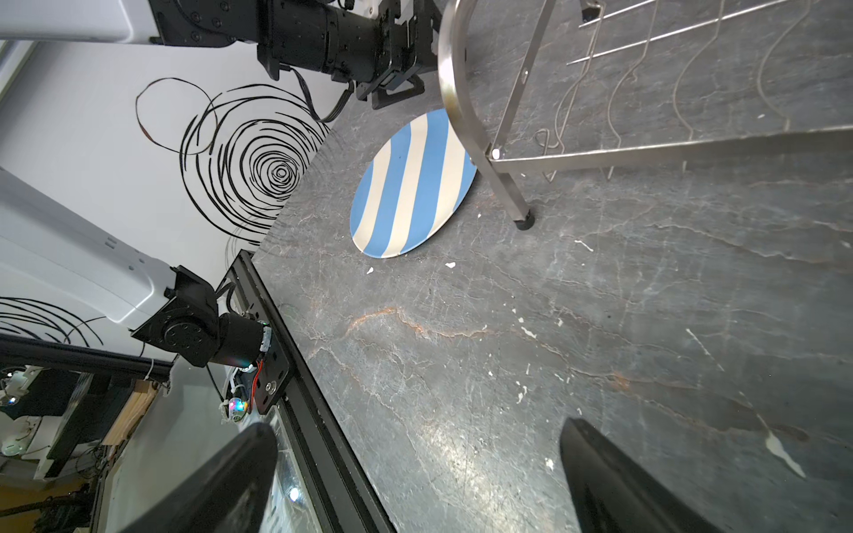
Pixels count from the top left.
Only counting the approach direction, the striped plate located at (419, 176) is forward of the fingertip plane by 31.8 centimeters.
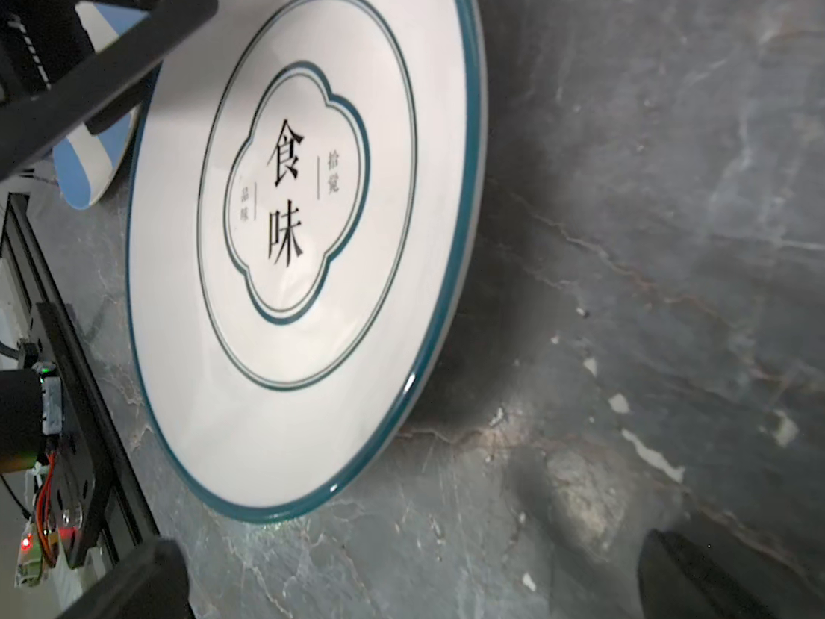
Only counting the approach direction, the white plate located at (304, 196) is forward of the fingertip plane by 10.3 centimeters.
